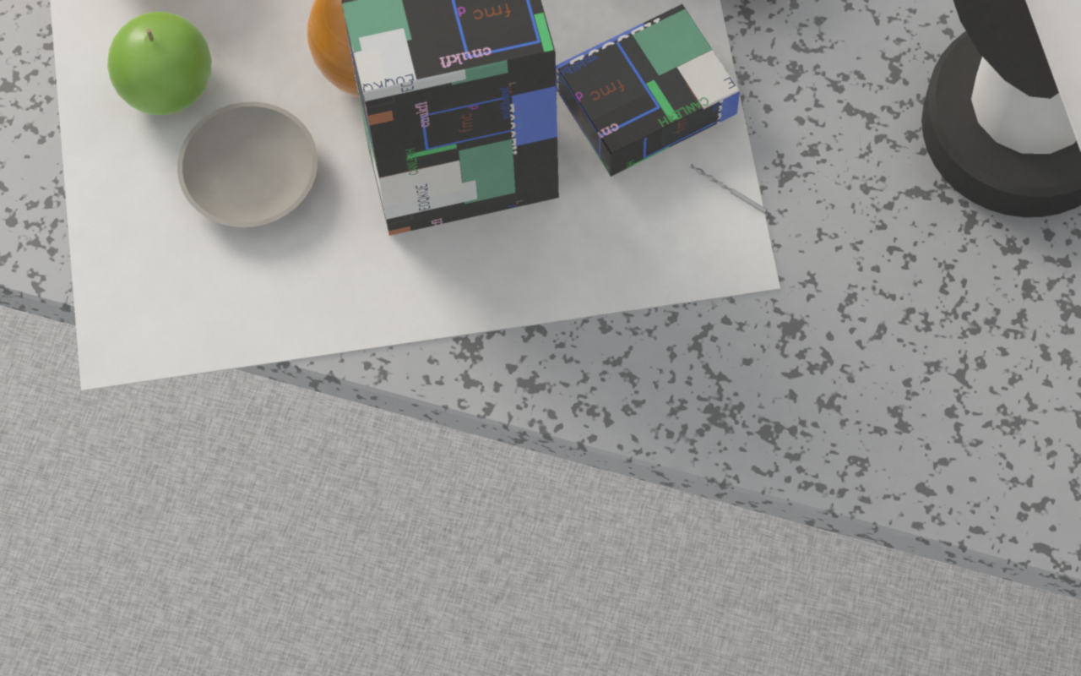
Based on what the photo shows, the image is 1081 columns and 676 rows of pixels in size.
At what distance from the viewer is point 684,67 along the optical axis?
1.377 m

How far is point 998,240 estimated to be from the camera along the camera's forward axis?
4.473ft

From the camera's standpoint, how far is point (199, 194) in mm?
1372

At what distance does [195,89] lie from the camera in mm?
1375

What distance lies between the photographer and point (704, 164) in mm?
1385

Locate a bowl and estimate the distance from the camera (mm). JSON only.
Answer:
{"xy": [247, 164], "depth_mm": 1386}

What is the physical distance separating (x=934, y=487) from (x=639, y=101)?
28.0cm

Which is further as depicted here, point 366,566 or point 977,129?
point 366,566

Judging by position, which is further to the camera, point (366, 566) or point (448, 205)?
point (366, 566)

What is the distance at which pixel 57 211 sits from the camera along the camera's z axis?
54.39 inches

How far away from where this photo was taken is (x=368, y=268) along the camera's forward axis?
4.469 ft

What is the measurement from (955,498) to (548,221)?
282 mm

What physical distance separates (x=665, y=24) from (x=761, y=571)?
2.915 ft

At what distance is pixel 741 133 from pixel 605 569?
85.3cm

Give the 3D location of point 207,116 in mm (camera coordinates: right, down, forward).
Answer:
(-196, -130, 1384)

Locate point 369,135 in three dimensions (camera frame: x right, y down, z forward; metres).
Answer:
(-0.094, -0.111, 1.294)

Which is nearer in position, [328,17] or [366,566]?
[328,17]

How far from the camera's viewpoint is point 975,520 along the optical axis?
1.297 m
